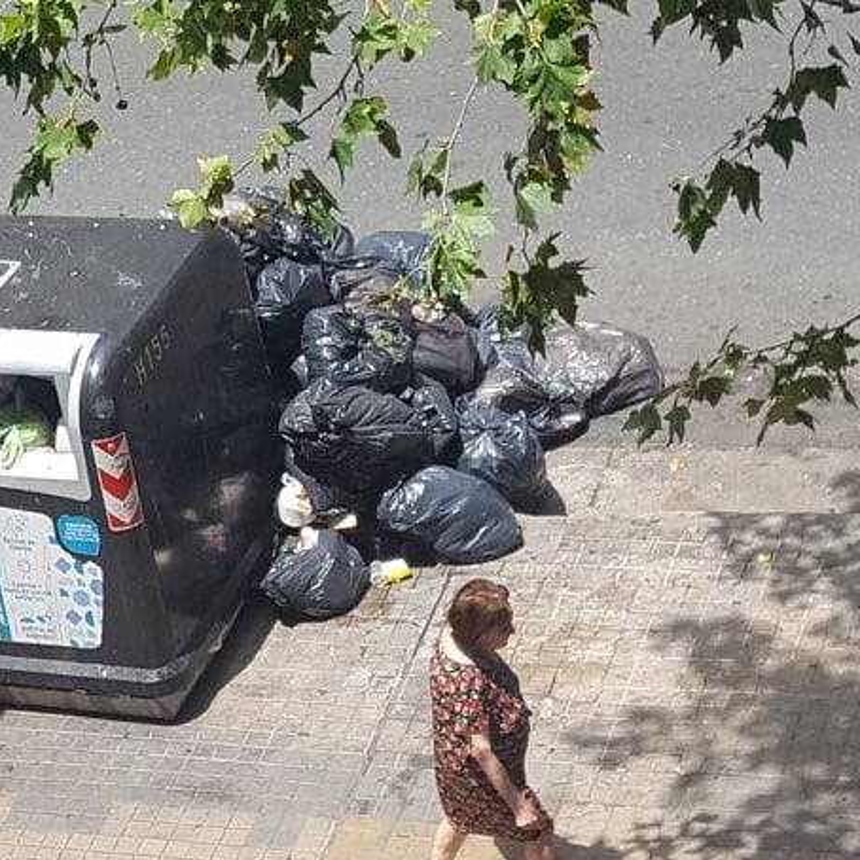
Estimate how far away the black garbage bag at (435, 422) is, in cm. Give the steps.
Edge pixels: (414, 378), (456, 455)
Actual size ~ 37.3 cm
Apparent size = sqrt((456 - 414)**2 + (455 - 378)**2) = 88 px
Focal length ~ 2130 px
Distance from the camera = focal length * actual size / apparent size = 2130 * 37.3 / 88 = 902.8 cm
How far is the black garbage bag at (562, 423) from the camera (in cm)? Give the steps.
Edge pixels: (535, 434), (585, 409)
Actual size ~ 25.1 cm
Apparent size = sqrt((585 - 535)**2 + (434 - 409)**2) = 56 px
Distance from the camera = focal length * actual size / apparent size = 2130 * 25.1 / 56 = 954.7 cm
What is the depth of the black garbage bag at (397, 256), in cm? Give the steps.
Edge pixels: (353, 254), (428, 254)
Actual size ~ 35.5 cm
Apparent size = 428 - 353 = 75 px
Distance from the camera = focal length * actual size / apparent size = 2130 * 35.5 / 75 = 1008.2 cm
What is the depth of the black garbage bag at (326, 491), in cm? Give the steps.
Edge pixels: (283, 457), (358, 511)
Actual size ~ 38.1 cm
Apparent size = sqrt((358 - 283)**2 + (511 - 457)**2) = 92 px
Distance from the camera = focal length * actual size / apparent size = 2130 * 38.1 / 92 = 882.1 cm
